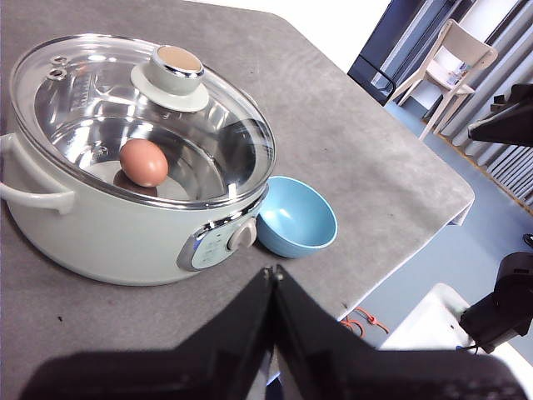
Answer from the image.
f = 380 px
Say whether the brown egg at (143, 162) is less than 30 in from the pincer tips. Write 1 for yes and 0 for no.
1
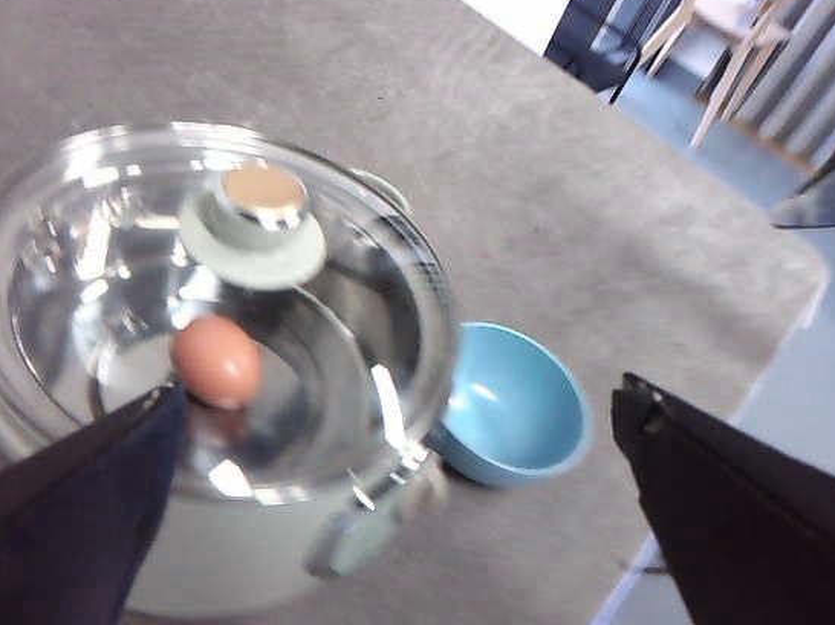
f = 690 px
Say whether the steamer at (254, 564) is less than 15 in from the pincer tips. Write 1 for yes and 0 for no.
1
